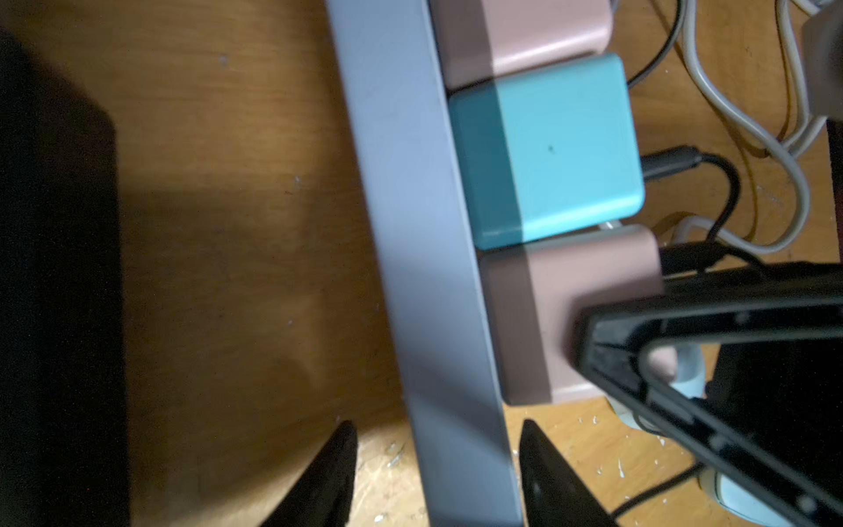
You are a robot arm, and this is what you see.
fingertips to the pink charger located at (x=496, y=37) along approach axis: 34 millimeters
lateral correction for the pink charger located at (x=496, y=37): right
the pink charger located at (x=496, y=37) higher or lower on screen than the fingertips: higher
